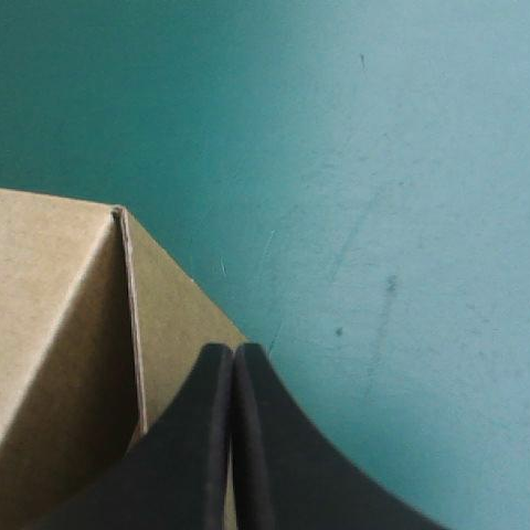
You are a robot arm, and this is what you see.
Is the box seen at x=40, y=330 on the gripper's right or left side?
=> left
